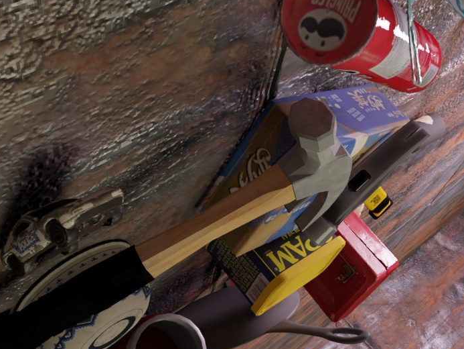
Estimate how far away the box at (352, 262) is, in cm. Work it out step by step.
Edges: (313, 299), (377, 236)
Actual size ~ 14.3 cm
Apparent size = sqrt((377 - 313)**2 + (299 - 236)**2) = 90 px
Focal length ~ 610 px
Depth = focal length * actual size / apparent size = 610 * 14.3 / 90 = 96.9 cm
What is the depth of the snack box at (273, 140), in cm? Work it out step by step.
Edges: (222, 237), (378, 89)
Actual size ~ 23.0 cm
Apparent size = sqrt((378 - 222)**2 + (237 - 89)**2) = 215 px
Depth = focal length * actual size / apparent size = 610 * 23.0 / 215 = 65.3 cm
